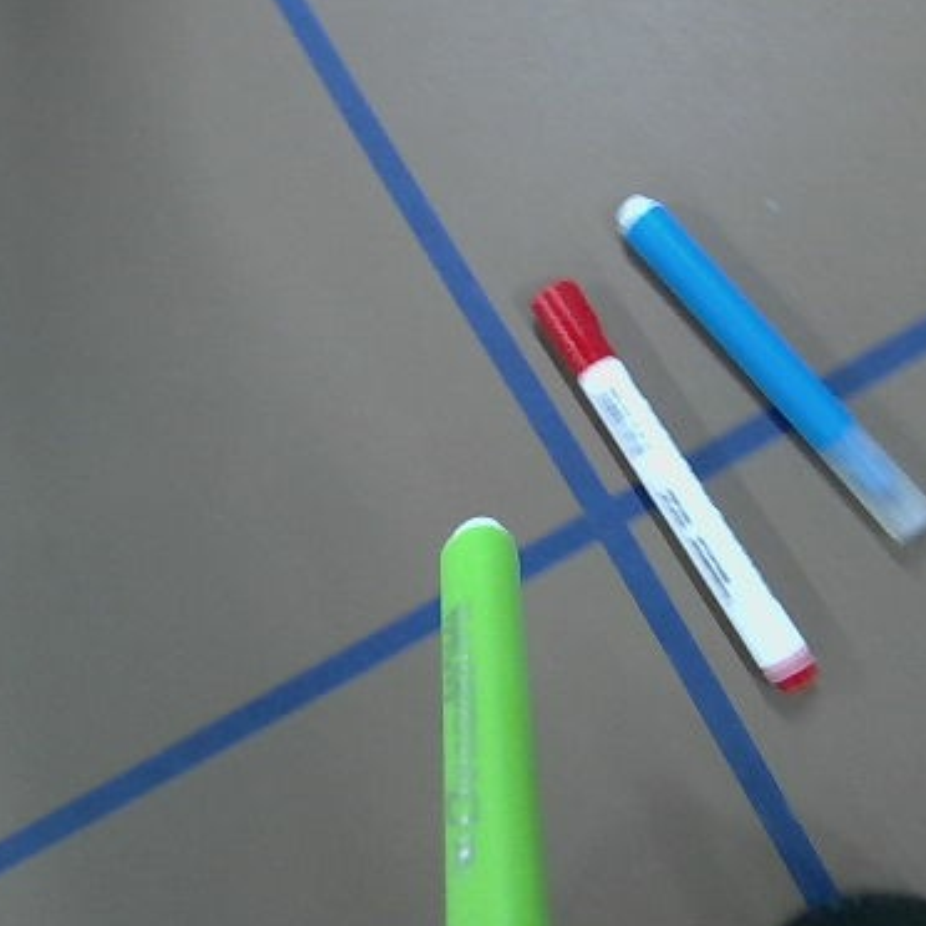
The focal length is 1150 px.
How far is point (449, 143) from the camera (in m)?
0.399
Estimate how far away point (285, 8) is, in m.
0.423
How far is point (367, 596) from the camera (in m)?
0.377
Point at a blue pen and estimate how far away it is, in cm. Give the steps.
Location: (653, 232)
Opposite edges: (625, 200), (920, 531)
Size in the image = √((920 - 625)² + (531 - 200)²) = 443 px
Physical size ≈ 13.7 cm
Depth = focal length × physical size / size in the image = 1150 × 13.7 / 443 = 35.6 cm
